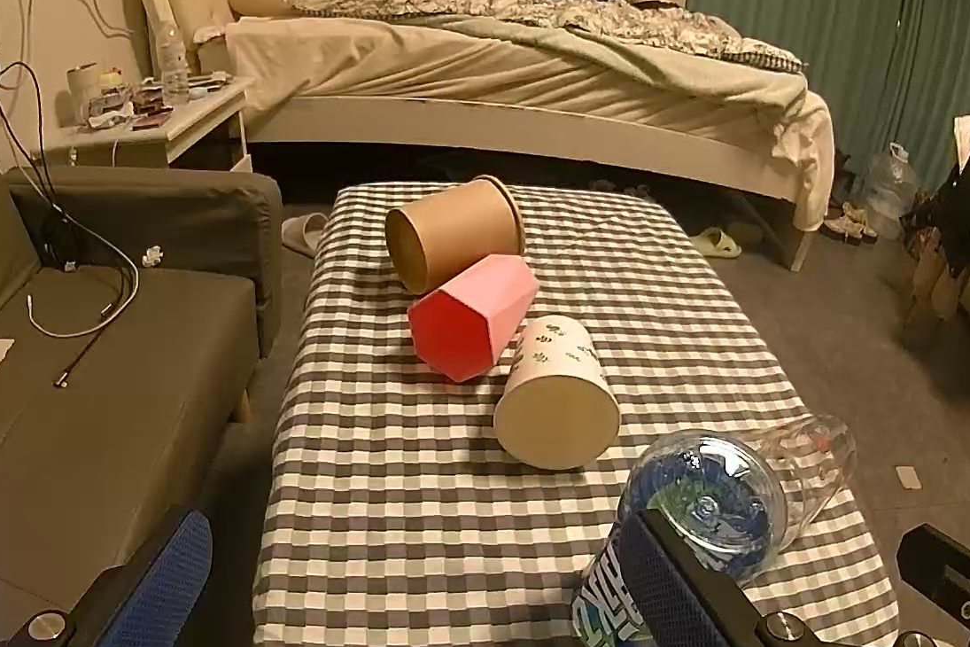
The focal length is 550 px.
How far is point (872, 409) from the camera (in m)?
1.038
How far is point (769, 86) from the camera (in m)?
1.139
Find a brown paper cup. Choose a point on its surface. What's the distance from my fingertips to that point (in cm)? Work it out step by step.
Where the fingertips would meet: pixel (412, 505), depth ≈ 13.1 cm
Brown paper cup: pixel (441, 234), depth ≈ 39.7 cm
Forward = object depth - fingertip depth = 39.7 - 13.1 = 26.6 cm
Right of the fingertips ≈ 2.1 cm
Down from the fingertips ≈ -13.0 cm
Straight-line distance = √(forward² + right² + down²) = √(26.6² + 2.1² + (-13.0)²) = 29.7 cm
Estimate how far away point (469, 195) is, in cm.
41.2
